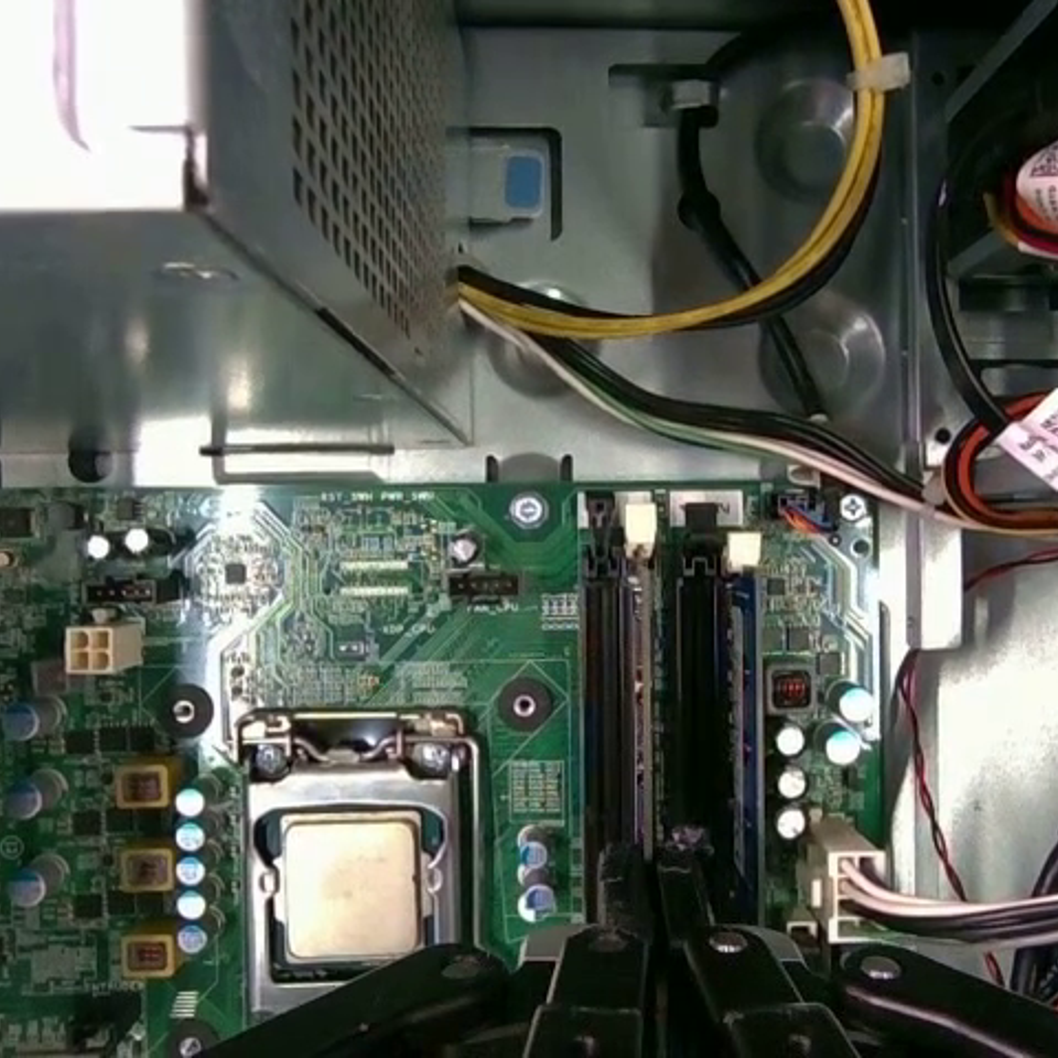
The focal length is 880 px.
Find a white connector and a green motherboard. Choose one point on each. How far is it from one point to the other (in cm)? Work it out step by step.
White connector: pixel (836, 847), depth: about 17.6 cm
Green motherboard: pixel (243, 743), depth: about 19.0 cm
Offset across the image: about 12.7 cm
Depth offset = 19.0 - 17.6 = 1.4 cm
Total distance = sqrt(offset across the image^2 + depth offset^2) = sqrt(12.7^2 + 1.4^2) = 12.8 cm
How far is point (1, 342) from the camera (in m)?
0.089
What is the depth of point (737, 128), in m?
0.207
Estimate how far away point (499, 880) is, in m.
0.195
